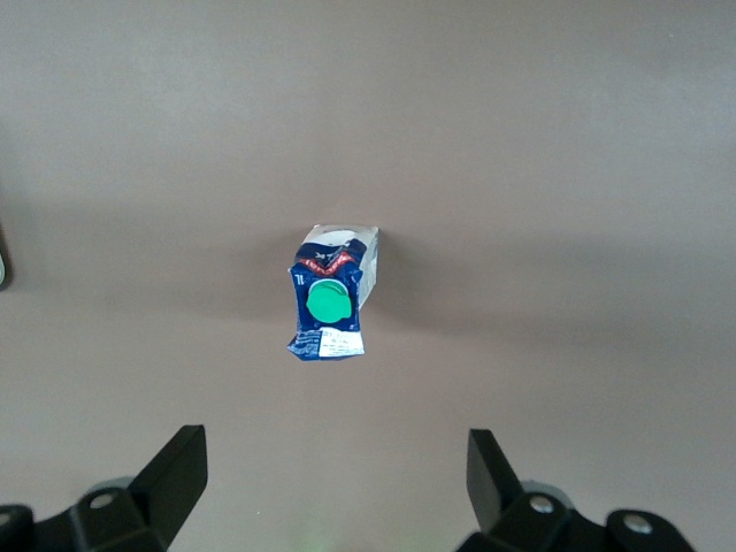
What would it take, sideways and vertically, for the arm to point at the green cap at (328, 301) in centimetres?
Left by 2.1 cm / up by 1.9 cm.
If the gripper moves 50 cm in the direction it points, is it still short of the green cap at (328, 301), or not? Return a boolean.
False
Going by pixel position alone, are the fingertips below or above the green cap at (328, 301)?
Below.
